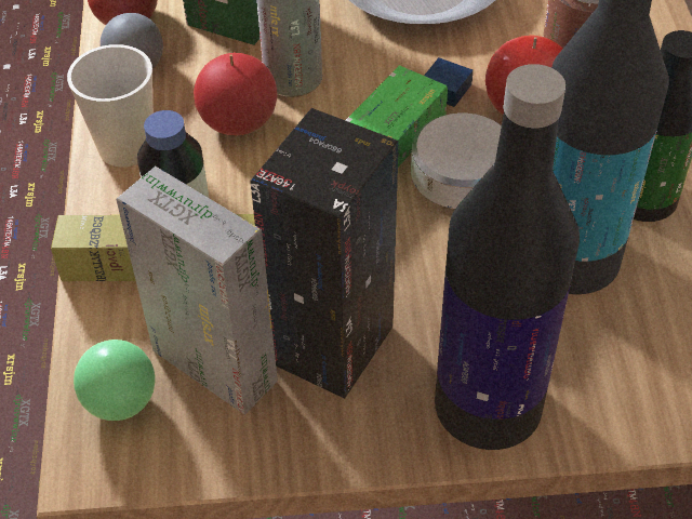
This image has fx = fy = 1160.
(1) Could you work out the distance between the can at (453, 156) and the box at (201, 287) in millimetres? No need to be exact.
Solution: Just about 289 mm.
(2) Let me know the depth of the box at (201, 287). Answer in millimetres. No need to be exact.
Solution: About 733 mm.
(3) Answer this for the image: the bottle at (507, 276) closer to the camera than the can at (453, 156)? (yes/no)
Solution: yes
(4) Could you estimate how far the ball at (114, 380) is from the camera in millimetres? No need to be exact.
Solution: Around 783 mm.
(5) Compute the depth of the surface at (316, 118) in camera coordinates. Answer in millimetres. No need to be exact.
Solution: Its depth is about 735 mm.
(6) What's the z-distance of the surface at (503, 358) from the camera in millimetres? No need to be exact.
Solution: The surface at (503, 358) sits about 720 mm away.
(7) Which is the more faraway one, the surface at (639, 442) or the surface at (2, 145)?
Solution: The surface at (2, 145) is the farther one.
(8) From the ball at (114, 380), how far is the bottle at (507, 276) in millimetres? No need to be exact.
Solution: The distance is about 287 mm.
